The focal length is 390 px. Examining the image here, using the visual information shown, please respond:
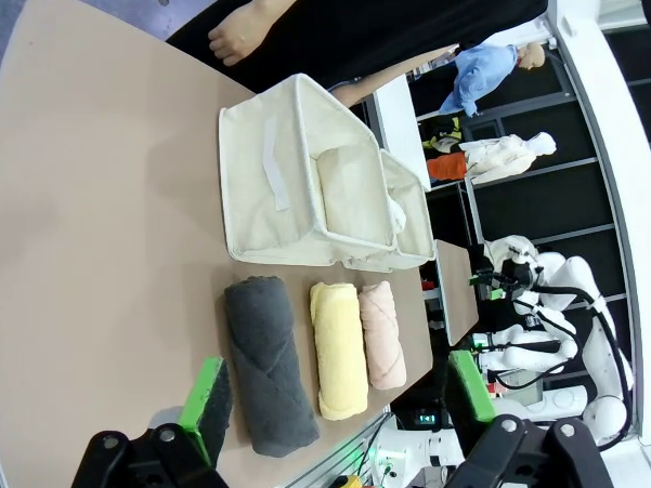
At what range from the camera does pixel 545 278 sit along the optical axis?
3.280 feet

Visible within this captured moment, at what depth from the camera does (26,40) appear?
0.26 meters

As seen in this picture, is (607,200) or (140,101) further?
(607,200)

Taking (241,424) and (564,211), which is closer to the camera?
(241,424)

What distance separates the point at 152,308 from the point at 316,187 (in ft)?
1.38

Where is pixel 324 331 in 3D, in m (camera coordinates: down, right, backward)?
(0.134, -0.002, -0.589)

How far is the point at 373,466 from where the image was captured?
3.177 feet

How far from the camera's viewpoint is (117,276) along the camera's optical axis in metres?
0.34

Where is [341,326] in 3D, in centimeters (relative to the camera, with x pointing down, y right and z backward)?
(12.5, 2.5, -58.7)

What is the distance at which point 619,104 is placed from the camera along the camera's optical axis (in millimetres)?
3407

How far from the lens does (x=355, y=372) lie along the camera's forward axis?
57.9 cm

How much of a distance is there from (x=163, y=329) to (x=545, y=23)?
17.151 ft

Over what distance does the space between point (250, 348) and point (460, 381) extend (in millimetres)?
329

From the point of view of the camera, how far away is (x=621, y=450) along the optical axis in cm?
282.5

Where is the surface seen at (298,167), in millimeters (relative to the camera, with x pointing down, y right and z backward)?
(-89, -31, -448)

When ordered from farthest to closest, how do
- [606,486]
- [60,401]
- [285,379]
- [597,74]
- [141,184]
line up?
[597,74] > [285,379] > [141,184] > [60,401] > [606,486]

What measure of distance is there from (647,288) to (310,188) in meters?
4.34

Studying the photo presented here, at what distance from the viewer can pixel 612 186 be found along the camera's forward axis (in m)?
3.52

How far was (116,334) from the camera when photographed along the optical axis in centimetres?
32.1

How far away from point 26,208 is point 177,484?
297 millimetres

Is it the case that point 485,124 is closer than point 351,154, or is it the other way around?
point 351,154

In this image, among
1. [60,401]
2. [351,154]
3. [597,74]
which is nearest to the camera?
[60,401]

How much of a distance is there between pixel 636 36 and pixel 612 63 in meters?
0.69
